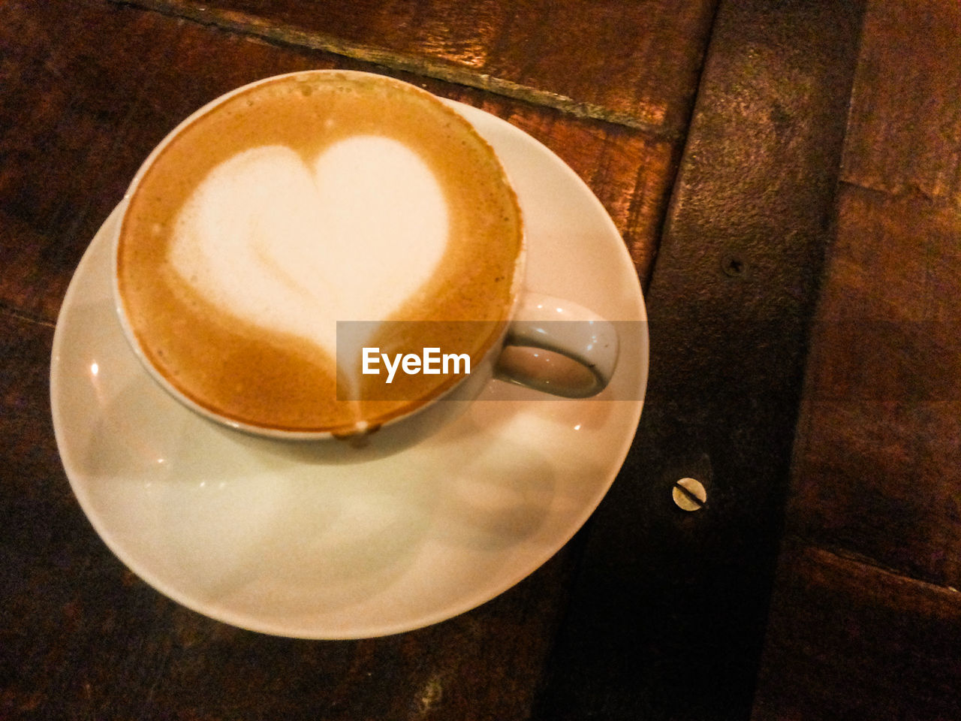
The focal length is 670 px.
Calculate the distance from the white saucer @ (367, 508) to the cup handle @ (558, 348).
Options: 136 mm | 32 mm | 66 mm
66 mm
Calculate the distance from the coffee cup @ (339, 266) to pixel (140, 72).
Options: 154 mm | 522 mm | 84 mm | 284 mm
154 mm
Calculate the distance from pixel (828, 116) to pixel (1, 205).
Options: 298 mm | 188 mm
298 mm
